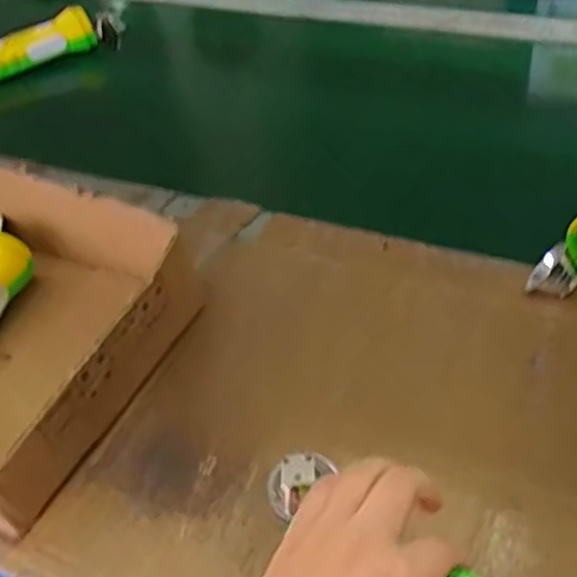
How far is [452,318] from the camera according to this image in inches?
19.78

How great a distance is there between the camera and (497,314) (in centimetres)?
50.0

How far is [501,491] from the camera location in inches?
16.14

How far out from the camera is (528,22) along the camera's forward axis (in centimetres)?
81.6

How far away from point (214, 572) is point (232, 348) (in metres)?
0.159

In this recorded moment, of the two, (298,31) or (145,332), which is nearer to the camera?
(145,332)

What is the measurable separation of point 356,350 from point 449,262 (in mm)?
114

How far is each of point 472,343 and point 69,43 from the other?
2.209 feet

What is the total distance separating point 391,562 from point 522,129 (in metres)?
0.888

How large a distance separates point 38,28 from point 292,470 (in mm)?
718

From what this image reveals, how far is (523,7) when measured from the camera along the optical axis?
2.907 feet

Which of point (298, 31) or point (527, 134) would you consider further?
point (298, 31)

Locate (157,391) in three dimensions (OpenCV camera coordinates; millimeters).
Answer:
(-91, 72, 501)

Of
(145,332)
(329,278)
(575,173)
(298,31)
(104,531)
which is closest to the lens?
(104,531)

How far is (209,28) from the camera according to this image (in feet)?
5.483

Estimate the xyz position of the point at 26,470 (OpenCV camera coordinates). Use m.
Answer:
(-0.149, 0.104, 0.416)

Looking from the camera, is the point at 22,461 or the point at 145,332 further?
the point at 145,332

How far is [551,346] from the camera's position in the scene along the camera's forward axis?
0.480 metres

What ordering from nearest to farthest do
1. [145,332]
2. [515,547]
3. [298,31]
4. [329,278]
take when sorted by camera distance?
[515,547] → [145,332] → [329,278] → [298,31]

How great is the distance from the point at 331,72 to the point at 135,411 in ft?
5.363

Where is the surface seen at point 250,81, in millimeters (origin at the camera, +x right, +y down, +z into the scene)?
(-107, -587, 1947)

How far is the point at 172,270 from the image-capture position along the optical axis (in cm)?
49.3

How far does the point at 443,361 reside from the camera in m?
0.478
